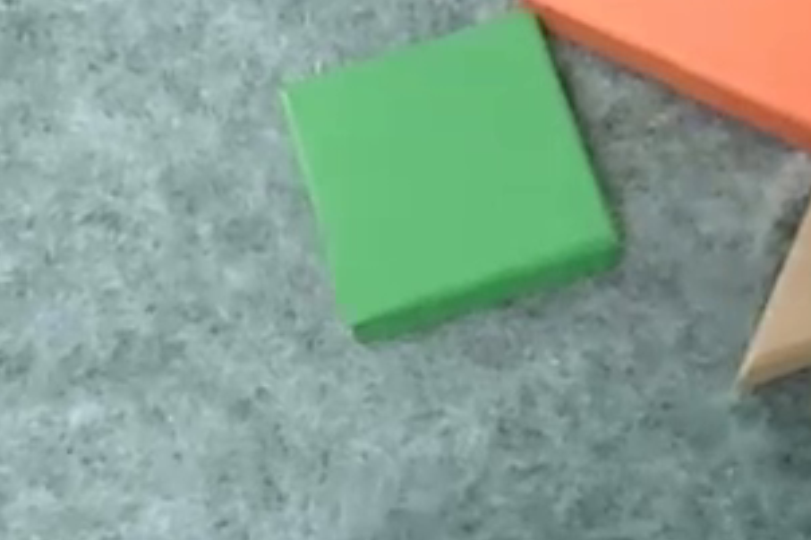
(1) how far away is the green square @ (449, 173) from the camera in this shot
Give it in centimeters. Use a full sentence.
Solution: The distance from the camera to the green square @ (449, 173) is 14.3 cm.
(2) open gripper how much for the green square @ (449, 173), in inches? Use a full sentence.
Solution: The span of the green square @ (449, 173) from edge to edge is 1.3 in.
